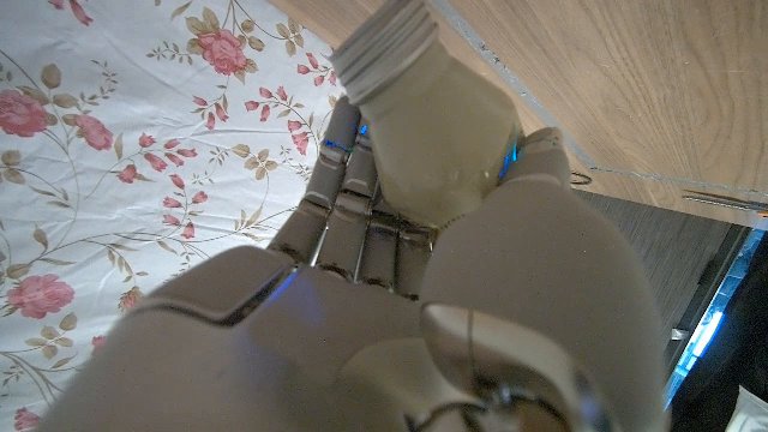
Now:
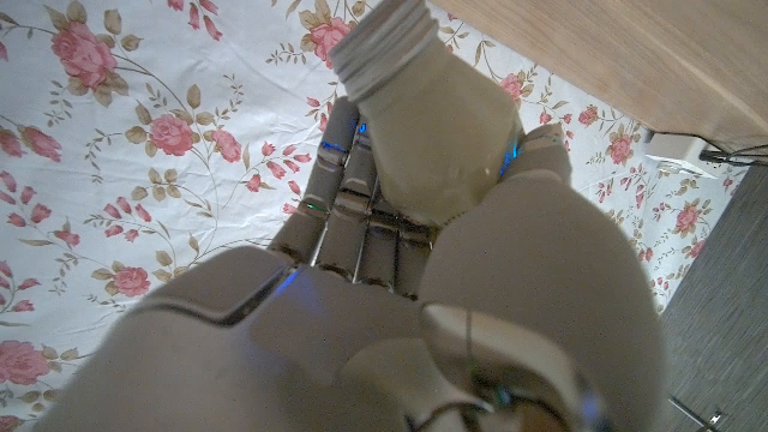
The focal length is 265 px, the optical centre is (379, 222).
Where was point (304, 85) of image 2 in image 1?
[190, 84]
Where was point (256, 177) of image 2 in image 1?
[130, 167]
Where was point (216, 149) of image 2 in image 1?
[79, 134]
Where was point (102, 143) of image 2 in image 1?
out of view
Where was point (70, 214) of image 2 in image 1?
out of view
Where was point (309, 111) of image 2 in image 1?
[195, 108]
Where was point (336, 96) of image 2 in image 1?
[225, 99]
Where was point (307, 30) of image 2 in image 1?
[194, 35]
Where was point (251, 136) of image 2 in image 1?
[126, 125]
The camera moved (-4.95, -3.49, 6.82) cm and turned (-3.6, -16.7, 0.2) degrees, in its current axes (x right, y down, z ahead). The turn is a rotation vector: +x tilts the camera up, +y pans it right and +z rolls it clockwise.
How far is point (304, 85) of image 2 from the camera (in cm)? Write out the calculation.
In image 1: (190, 84)
Lens distortion: small, but non-square pixels can throw off triangulation
Depth by eye ≈ 35.0 cm
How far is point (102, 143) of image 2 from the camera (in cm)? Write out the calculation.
In image 1: out of view, so can't triangulate
Depth by eye ≈ 31.9 cm
